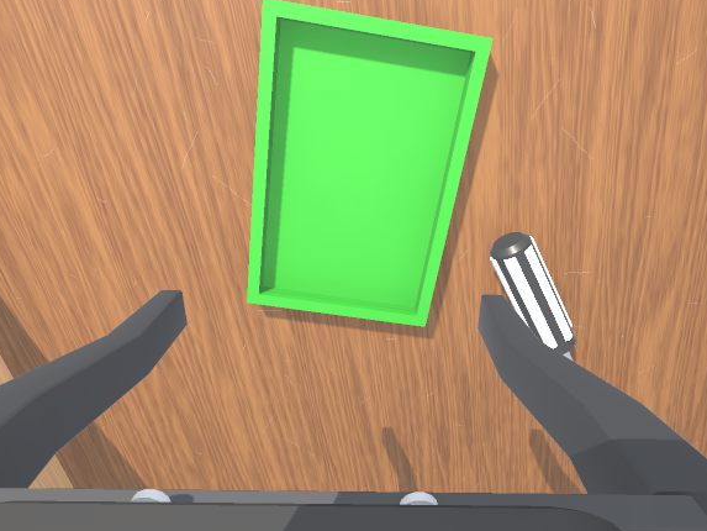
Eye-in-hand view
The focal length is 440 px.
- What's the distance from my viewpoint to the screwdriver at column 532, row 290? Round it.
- 9 inches
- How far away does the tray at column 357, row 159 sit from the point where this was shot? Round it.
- 9 inches
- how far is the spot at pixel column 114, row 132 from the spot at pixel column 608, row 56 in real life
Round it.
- 10 inches
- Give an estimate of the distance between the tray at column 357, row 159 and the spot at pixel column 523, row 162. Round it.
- 4 inches
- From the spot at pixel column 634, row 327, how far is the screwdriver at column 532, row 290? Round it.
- 4 inches
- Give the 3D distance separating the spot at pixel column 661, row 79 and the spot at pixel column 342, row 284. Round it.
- 8 inches
